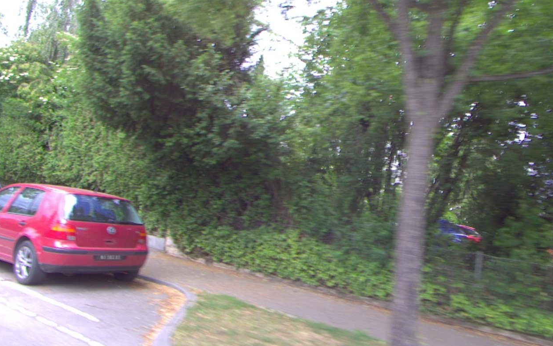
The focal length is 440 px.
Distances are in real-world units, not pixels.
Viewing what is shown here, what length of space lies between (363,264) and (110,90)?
5.65 m

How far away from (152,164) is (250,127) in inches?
145

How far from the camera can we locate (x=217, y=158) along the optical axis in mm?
9220

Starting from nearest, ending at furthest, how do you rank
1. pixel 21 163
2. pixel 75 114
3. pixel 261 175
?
pixel 261 175, pixel 75 114, pixel 21 163

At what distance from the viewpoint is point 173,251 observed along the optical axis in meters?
11.1

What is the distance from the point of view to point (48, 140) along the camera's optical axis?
1476 cm

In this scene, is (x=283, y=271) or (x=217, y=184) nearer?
(x=283, y=271)

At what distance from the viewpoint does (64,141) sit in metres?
13.9

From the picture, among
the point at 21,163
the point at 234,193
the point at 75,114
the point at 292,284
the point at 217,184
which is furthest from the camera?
the point at 21,163

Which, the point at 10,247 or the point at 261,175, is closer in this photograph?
the point at 10,247

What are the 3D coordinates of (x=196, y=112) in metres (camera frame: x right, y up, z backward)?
(-1.53, 1.12, -9.01)

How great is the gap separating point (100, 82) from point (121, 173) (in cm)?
379

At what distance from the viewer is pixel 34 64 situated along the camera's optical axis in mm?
15060

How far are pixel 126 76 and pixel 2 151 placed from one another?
10326 millimetres

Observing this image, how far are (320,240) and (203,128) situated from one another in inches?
124

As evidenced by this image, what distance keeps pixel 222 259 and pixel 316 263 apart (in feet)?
8.54

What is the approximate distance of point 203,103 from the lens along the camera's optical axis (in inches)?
355

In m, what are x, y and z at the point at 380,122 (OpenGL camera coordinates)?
(1.58, 0.74, -6.53)

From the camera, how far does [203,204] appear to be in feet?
34.6

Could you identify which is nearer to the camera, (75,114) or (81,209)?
(81,209)

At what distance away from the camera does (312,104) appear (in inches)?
227

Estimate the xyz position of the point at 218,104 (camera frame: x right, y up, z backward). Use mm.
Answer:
(-1013, 1167, -8254)

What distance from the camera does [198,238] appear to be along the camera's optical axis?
10.4 m
